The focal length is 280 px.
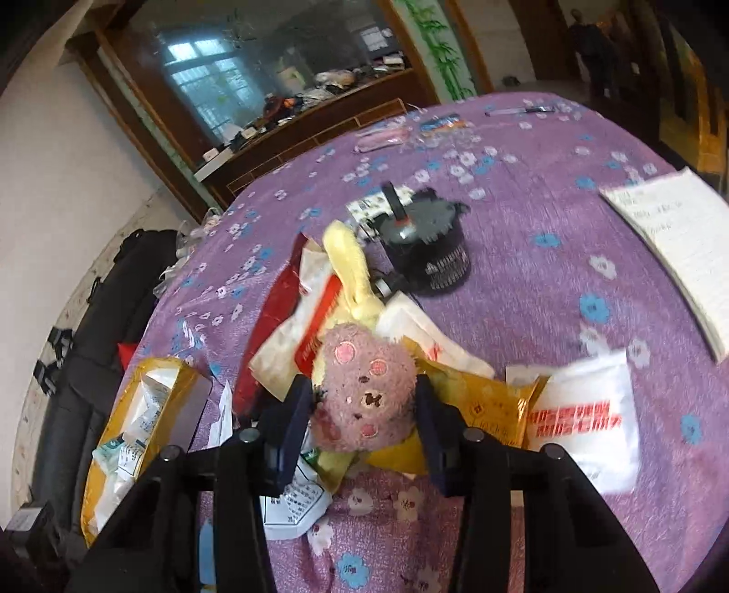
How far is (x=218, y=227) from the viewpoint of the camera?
57.4cm

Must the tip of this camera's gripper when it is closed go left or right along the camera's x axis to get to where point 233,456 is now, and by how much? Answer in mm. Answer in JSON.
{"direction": "left", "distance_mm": 37}

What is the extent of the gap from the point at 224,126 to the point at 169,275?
85.5 cm

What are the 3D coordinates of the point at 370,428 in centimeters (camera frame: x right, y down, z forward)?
(0.4, 4.6, 10.2)

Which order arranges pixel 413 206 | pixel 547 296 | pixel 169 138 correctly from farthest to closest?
pixel 169 138 > pixel 413 206 > pixel 547 296

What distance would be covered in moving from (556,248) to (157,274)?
4.909 ft

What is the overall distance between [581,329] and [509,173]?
0.206 m

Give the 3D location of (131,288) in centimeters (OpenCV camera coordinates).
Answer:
(-107.8, -9.5, 100.0)

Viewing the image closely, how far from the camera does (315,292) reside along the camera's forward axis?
0.597ft

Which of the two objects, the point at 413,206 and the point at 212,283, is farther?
the point at 212,283

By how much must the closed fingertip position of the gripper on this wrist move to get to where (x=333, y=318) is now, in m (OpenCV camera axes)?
(-0.017, -0.031, 0.038)

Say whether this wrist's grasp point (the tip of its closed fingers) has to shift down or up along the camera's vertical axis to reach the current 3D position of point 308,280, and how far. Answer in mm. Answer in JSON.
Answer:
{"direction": "up", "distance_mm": 57}

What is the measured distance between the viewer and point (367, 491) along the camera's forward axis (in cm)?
13.3

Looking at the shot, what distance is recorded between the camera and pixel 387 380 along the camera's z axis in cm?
10.6

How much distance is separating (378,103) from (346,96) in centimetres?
12.9

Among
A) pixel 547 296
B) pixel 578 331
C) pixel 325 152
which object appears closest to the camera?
pixel 578 331

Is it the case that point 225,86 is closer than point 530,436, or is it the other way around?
point 530,436

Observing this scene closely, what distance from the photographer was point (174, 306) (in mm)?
422

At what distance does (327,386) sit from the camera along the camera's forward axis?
0.358ft

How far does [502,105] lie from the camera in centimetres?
40.1

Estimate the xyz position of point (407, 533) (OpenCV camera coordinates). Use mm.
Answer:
(24, 114, 109)

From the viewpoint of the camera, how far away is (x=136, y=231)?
3.751ft

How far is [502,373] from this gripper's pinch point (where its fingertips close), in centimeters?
8.1

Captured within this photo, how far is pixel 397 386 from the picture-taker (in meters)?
0.106

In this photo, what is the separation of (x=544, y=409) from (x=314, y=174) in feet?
1.751

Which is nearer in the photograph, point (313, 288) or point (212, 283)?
point (313, 288)

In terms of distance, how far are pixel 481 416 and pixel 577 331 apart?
0.299 feet
